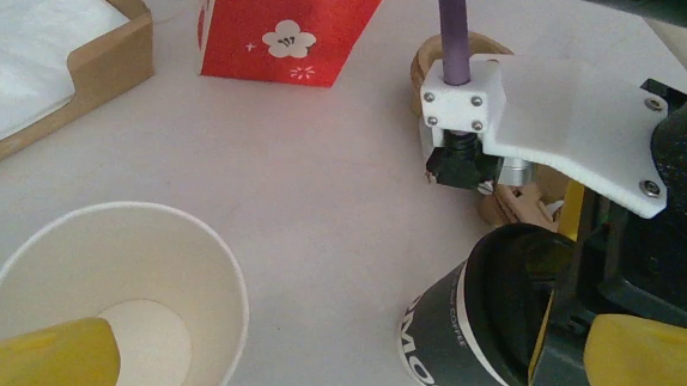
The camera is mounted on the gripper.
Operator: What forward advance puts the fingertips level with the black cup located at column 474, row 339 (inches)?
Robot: roughly 3.5 inches
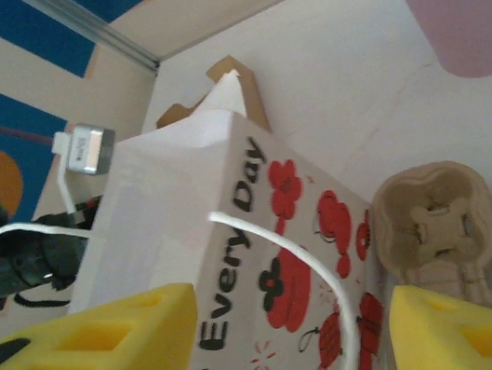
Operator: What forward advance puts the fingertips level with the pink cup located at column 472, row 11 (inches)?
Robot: roughly 10.8 inches
